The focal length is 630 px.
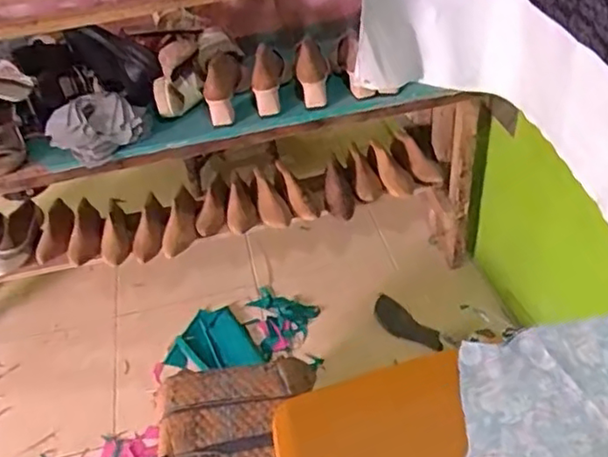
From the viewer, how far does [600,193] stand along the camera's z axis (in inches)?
41.68

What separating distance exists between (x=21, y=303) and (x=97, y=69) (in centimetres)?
87.7

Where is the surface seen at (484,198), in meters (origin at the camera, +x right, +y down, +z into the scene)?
(0.476, -0.080, 1.652)

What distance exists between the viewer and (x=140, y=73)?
137.6 cm

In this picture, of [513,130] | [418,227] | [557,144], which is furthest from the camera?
[418,227]

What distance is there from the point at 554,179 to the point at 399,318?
0.540 meters

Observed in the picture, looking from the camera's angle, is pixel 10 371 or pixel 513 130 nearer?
pixel 513 130

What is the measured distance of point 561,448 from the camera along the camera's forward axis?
63.9 centimetres

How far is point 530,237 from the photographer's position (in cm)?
166.6

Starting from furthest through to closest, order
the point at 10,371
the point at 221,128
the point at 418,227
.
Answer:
the point at 418,227 → the point at 10,371 → the point at 221,128

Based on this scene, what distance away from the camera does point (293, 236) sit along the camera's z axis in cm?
203.4

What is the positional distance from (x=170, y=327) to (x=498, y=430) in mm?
1306

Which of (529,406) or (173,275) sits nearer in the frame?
(529,406)

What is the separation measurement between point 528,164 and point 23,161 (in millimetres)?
1162

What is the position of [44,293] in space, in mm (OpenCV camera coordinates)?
(-791, 198, 1943)

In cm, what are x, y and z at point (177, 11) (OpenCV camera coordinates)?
(-28.7, -49.0, 142.1)

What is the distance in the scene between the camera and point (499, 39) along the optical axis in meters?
1.334

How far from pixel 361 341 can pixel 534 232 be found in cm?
54.3

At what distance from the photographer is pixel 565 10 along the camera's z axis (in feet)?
3.582

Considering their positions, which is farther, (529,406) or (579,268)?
(579,268)

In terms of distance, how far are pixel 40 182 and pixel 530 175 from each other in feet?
3.746

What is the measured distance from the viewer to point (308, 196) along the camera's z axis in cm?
176.2

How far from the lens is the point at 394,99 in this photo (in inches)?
53.35
